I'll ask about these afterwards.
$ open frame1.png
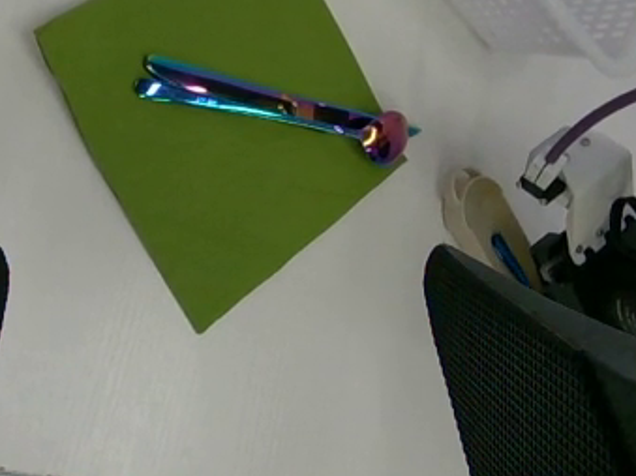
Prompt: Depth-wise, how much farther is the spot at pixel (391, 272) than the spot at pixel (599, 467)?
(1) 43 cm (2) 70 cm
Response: 1

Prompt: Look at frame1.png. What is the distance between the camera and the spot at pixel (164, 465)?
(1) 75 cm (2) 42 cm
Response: 2

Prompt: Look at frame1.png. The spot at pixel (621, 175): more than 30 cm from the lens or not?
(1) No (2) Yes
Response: 2

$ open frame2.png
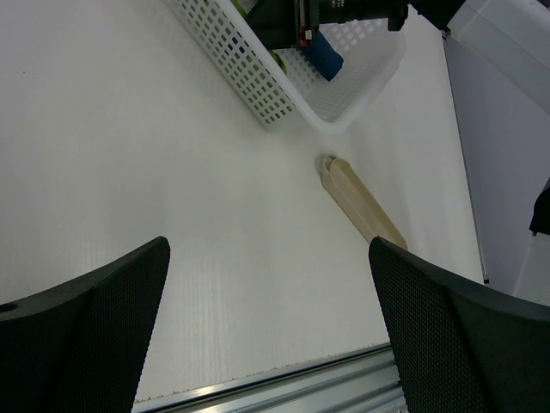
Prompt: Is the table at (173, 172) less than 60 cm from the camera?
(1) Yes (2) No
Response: 1

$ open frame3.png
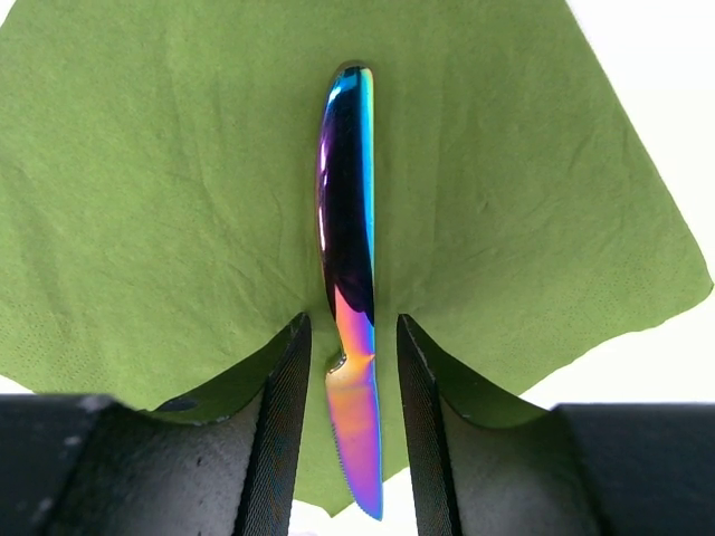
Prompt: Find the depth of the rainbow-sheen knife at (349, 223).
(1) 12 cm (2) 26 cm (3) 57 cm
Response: 1

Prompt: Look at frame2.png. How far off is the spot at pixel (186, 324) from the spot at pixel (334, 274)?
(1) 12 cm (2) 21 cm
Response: 2

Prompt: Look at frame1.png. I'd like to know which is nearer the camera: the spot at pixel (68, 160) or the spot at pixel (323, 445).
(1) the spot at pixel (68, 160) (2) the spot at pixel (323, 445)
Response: 1

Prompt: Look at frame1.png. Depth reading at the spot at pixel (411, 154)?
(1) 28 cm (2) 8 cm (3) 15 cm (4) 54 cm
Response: 4

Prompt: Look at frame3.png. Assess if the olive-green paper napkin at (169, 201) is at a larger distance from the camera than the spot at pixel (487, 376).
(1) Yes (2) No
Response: 2

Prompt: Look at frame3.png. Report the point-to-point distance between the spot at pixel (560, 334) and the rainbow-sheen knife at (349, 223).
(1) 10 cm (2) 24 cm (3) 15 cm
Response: 1

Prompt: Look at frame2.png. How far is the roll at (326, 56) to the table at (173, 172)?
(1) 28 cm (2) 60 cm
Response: 1

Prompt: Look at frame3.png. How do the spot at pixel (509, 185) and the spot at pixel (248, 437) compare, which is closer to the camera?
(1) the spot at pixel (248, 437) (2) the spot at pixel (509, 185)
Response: 1

